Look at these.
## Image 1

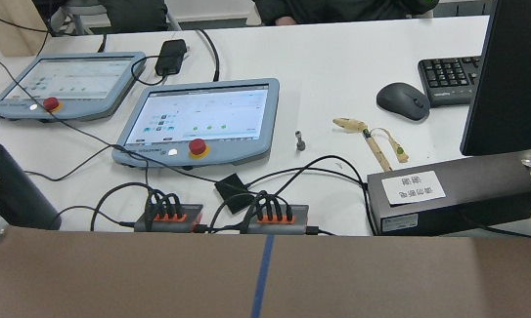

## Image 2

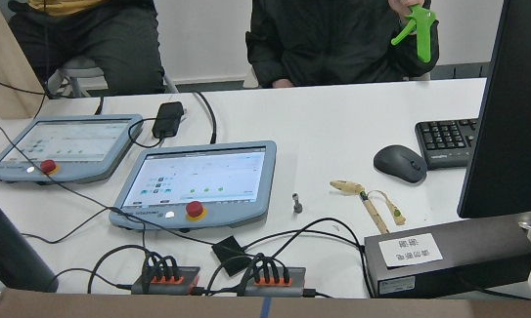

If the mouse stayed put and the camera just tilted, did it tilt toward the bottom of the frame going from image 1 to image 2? no
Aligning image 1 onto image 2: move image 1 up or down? down
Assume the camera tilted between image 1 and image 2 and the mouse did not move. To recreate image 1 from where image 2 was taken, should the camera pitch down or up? down
